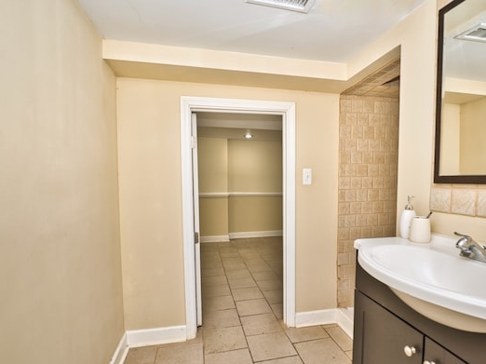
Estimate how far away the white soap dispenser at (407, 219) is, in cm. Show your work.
Edge pixels: (413, 196), (401, 237)
True size ≈ 22.2 cm
Size in the image = √((413 − 401)² + (237 − 196)²) = 43 px
Focal length ≈ 250 px
Distance = focal length × true size ÷ size in the image = 250 × 22.2 ÷ 43 = 129.1 cm
